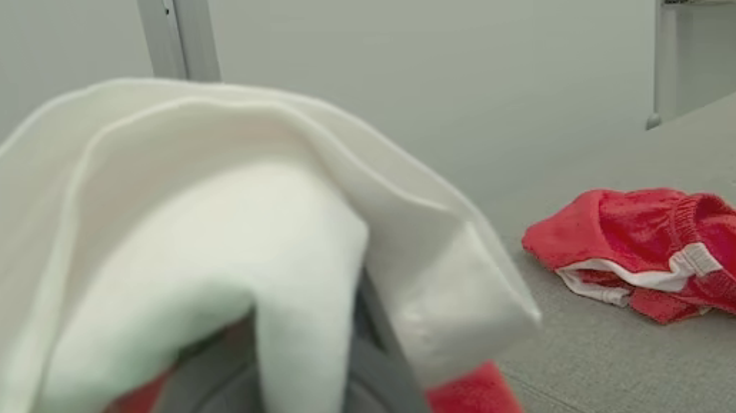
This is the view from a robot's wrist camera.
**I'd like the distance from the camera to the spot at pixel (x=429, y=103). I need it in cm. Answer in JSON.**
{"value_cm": 104}

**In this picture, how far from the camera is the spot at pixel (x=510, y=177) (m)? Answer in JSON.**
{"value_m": 1.20}

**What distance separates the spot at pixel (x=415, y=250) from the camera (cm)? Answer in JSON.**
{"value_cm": 10}

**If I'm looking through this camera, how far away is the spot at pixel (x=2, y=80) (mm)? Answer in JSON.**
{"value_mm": 652}

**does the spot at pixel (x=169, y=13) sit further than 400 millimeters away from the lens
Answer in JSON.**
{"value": true}

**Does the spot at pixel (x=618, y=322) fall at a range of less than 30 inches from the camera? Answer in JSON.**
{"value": true}

